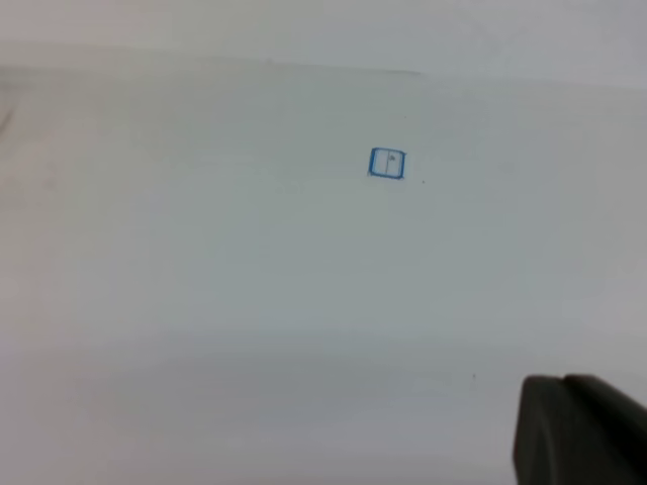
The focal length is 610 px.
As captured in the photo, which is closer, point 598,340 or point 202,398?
point 202,398

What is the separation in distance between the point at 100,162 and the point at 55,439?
0.200m

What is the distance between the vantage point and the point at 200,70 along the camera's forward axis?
0.507 metres

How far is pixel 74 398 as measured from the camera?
270 mm

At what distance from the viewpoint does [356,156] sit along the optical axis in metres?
0.443

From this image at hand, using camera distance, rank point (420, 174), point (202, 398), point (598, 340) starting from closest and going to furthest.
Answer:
point (202, 398) < point (598, 340) < point (420, 174)

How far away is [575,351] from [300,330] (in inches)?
5.80

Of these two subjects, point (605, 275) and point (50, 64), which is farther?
point (50, 64)

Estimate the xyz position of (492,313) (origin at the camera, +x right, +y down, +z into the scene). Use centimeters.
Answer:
(10.0, 3.0, 34.3)

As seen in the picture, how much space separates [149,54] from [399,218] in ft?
0.884

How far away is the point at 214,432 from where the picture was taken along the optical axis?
267 millimetres

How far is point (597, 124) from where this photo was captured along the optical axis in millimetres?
519

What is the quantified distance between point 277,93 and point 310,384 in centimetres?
28.1

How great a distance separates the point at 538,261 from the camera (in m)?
0.381

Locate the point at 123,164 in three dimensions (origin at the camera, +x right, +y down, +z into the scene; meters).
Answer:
(-0.122, -0.062, 0.400)

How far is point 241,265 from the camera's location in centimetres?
34.5

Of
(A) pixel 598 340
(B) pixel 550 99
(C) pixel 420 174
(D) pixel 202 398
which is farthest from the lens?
(B) pixel 550 99

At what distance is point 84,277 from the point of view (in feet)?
1.061

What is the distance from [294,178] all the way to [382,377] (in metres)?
0.165

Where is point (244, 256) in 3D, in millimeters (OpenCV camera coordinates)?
(-39, -2, 351)

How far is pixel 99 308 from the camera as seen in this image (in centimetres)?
30.9

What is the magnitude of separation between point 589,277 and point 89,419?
29.2 centimetres

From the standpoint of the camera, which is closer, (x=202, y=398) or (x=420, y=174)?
(x=202, y=398)
